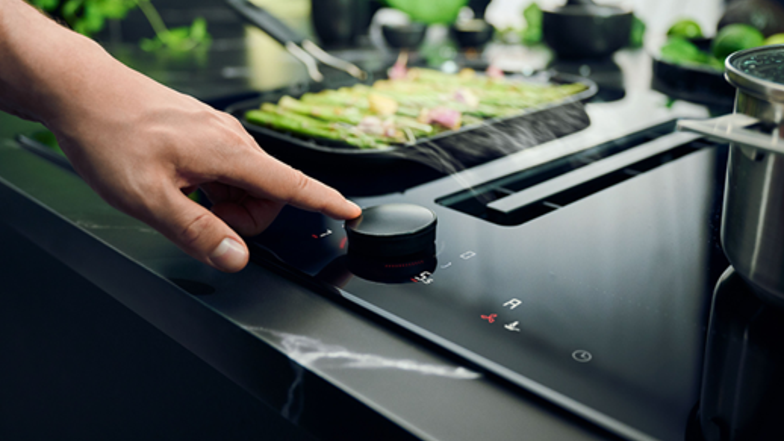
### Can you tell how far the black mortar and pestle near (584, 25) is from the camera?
Approx. 48.9 inches.

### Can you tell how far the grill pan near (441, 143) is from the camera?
Approx. 32.1 inches.

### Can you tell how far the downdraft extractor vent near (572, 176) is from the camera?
Approx. 30.8 inches.

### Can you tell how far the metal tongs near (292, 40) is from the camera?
Approx. 45.7 inches.

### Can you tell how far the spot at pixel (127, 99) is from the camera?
Approx. 24.4 inches.

